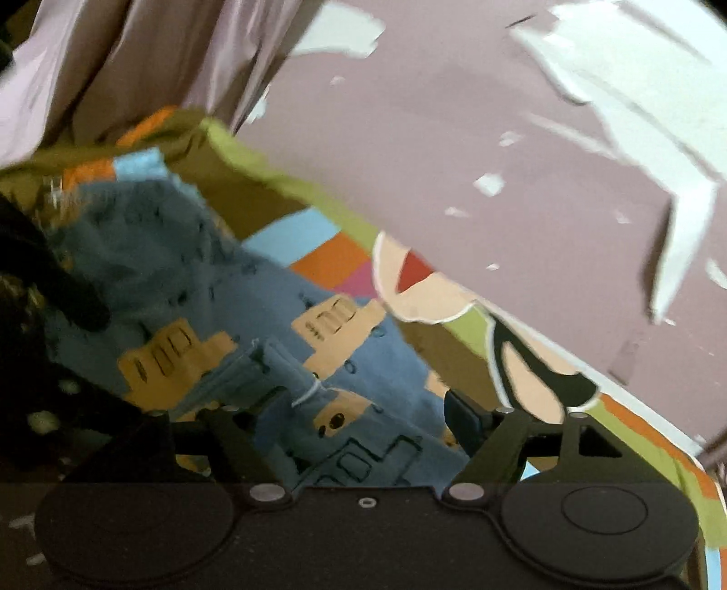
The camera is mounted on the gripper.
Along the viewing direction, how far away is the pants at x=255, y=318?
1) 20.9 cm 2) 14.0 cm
1
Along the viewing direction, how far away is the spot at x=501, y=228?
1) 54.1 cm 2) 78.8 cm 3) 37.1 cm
3
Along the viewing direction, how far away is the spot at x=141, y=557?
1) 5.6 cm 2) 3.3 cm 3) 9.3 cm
2
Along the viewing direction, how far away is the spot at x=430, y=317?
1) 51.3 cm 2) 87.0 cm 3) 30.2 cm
3
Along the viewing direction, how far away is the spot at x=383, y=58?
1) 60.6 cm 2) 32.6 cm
2
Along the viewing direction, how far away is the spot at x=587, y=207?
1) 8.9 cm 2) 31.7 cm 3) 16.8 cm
2
